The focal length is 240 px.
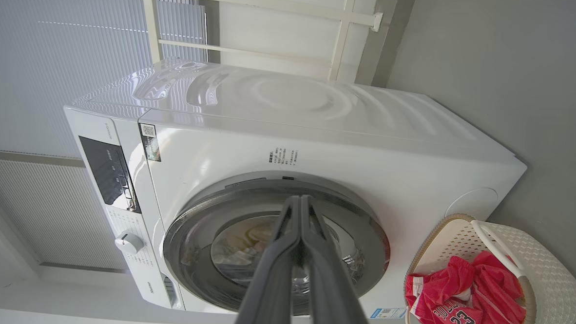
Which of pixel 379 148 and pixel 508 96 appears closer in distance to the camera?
pixel 379 148

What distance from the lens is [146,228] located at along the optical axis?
1.738 ft

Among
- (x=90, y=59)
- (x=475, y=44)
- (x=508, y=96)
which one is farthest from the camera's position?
(x=90, y=59)

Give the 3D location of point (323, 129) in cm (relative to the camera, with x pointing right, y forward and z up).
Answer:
(6.8, 47.1, 6.3)

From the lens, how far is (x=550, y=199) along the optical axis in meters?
0.405

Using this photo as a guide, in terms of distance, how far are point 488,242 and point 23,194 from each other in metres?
2.563

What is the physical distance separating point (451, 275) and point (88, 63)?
5.923 feet

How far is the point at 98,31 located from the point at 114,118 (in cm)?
122.1

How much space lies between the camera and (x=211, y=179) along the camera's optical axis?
0.454 meters

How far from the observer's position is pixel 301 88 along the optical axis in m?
0.718

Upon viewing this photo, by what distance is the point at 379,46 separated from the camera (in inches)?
44.71

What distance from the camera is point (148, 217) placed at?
51.1 centimetres

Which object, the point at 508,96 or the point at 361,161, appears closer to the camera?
the point at 361,161

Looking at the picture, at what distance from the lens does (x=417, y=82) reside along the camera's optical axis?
908 mm

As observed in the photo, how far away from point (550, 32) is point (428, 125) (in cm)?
27.2

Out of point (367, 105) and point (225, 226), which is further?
point (367, 105)

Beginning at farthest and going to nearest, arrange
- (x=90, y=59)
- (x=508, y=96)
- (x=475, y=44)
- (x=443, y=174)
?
(x=90, y=59)
(x=475, y=44)
(x=508, y=96)
(x=443, y=174)

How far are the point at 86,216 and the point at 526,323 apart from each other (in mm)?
2240

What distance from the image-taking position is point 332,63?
53.07 inches

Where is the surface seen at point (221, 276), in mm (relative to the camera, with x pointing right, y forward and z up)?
(-172, 594, -295)

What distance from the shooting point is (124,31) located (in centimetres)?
123.9

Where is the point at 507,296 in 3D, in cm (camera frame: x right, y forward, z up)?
(39.5, 38.4, -24.0)

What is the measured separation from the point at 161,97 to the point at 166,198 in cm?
20.7
